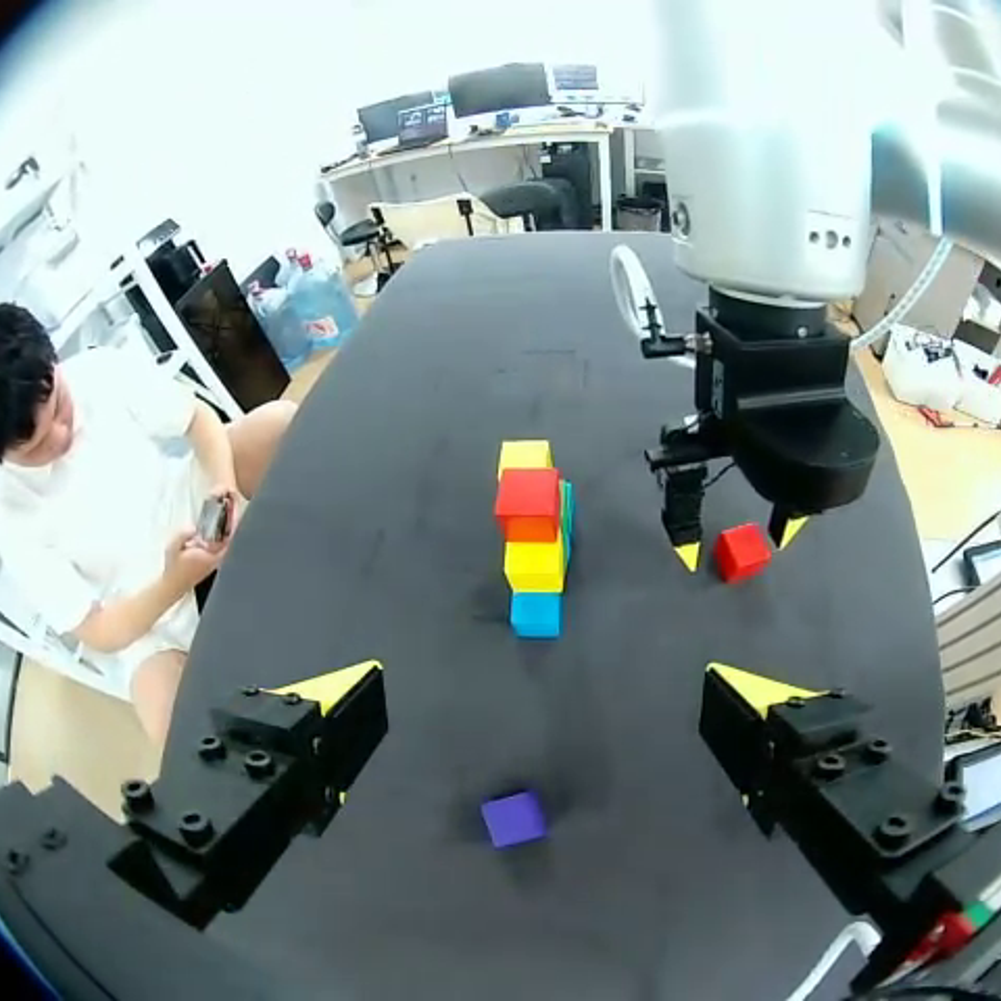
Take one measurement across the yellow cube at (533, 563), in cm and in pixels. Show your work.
True span ≈ 3.2 cm
Endpoints: (505, 563), (564, 563)
Apparent span = 564 − 505 = 59 px
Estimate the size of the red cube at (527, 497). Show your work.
True span ≈ 3.8 cm
Endpoints: (527, 470), (527, 541)
Apparent span = 541 − 470 = 71 px
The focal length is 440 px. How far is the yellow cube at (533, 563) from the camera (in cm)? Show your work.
Distance = focal length × true span / apparent span = 440 × 3.2 / 59 = 23.9 cm
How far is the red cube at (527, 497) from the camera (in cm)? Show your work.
Distance = focal length × true span / apparent span = 440 × 3.8 / 71 = 23.5 cm
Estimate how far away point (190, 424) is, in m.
0.702
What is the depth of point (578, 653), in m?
0.294
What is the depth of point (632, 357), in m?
0.454
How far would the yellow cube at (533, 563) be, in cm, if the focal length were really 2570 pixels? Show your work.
Distance = focal length × true span / apparent span = 2570 × 3.2 / 59 = 139.4 cm
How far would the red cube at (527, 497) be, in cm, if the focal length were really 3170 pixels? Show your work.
Distance = focal length × true span / apparent span = 3170 × 3.8 / 71 = 169.7 cm
